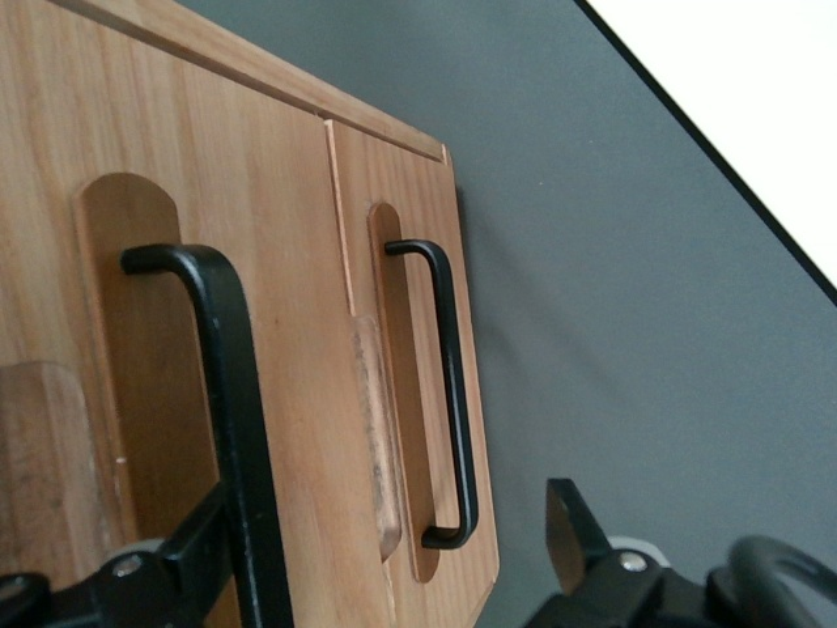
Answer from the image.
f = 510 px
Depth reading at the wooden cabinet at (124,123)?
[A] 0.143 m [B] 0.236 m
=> [A]
